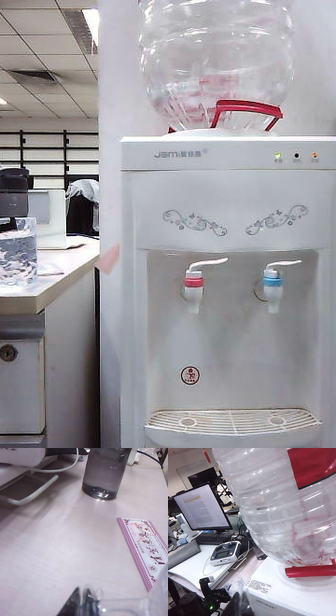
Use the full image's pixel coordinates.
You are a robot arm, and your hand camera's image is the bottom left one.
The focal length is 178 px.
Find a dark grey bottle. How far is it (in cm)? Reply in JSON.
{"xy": [109, 462], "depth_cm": 29.2}
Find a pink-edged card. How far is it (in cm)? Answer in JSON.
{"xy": [144, 549], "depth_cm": 23.8}
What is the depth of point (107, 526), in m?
0.263
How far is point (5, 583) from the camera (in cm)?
15.5
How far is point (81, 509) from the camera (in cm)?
28.2
